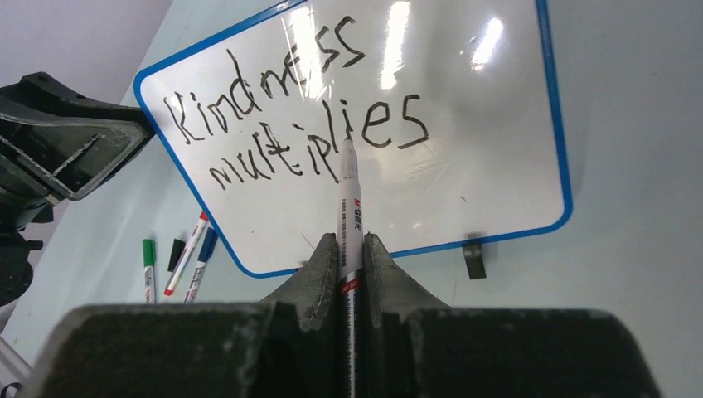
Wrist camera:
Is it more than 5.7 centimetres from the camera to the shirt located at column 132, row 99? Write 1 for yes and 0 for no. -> I don't see any shirt in this image.
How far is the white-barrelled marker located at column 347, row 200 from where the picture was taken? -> The white-barrelled marker located at column 347, row 200 has a depth from the camera of 14.0 centimetres.
